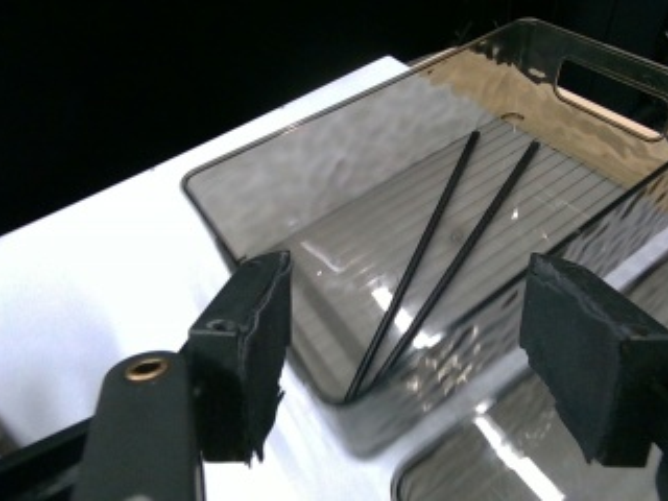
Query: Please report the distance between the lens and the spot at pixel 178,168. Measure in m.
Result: 0.378 meters or so.
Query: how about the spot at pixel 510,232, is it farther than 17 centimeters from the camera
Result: yes
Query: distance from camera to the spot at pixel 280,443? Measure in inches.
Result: About 8.8 inches from the camera.
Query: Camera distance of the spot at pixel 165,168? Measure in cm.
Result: Roughly 38.0 centimeters from the viewpoint.
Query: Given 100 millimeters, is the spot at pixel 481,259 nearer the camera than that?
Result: no
